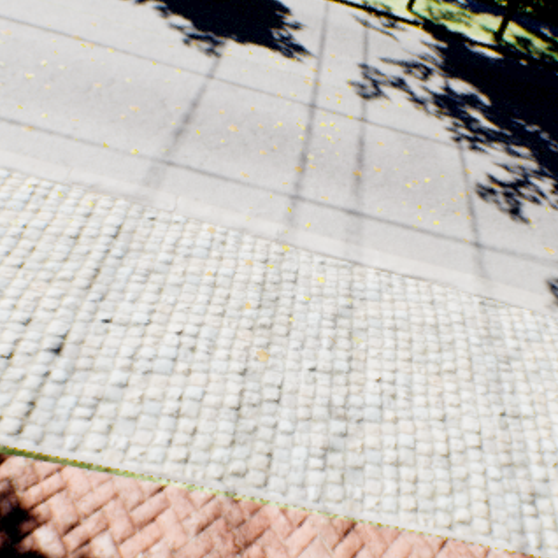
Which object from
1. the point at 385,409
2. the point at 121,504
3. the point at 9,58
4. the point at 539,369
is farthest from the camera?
the point at 9,58

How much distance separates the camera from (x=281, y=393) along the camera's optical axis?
5487 millimetres

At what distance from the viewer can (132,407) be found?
5.04 meters

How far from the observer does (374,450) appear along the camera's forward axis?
529 cm

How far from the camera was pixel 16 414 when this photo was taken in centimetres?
477

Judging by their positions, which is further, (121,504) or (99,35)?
(99,35)

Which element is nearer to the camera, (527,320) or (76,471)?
(76,471)

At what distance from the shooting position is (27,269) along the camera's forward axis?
230 inches

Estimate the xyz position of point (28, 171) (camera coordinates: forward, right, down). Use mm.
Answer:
(6939, -3019, -1289)

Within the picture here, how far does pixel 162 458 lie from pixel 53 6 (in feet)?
28.5

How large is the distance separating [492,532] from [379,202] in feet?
15.5

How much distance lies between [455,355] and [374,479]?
1952 mm

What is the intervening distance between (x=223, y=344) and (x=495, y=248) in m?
4.54

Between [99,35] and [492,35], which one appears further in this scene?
[492,35]

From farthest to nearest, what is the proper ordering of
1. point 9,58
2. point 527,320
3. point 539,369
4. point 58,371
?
point 9,58 > point 527,320 > point 539,369 > point 58,371

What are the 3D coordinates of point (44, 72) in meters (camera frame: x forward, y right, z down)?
(8.53, -3.45, -3.02)

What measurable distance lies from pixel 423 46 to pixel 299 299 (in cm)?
916

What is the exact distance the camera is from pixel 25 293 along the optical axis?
5608 mm

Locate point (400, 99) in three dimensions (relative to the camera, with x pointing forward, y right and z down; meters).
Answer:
(10.82, 2.33, -3.40)

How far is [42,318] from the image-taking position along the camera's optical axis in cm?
547

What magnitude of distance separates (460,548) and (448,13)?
45.5 ft

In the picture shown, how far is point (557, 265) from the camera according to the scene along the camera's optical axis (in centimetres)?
815

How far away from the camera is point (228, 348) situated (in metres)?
5.71
